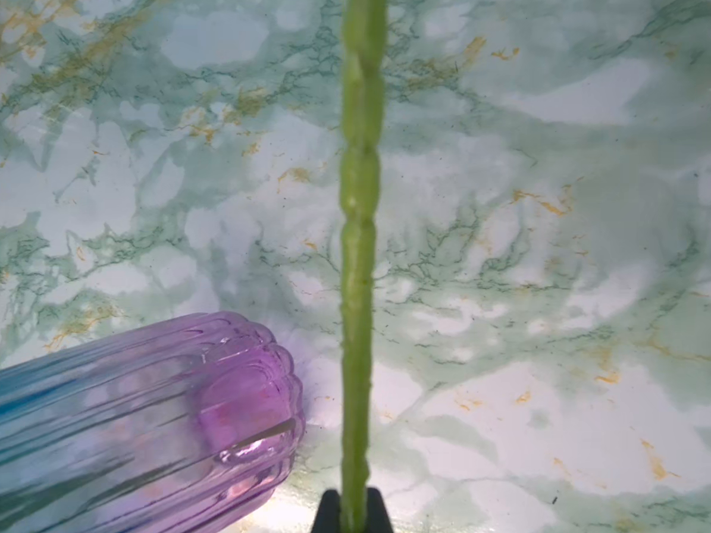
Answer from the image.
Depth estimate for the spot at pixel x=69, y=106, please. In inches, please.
I'd say 12.1 in.
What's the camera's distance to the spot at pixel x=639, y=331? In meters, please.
About 0.196 m.
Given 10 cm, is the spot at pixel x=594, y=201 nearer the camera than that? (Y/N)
N.
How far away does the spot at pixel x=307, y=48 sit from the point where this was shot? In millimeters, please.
It's about 258 mm away.
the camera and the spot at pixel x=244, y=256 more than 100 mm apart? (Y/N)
Y.
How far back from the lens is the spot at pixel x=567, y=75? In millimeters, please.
The depth is 217 mm.
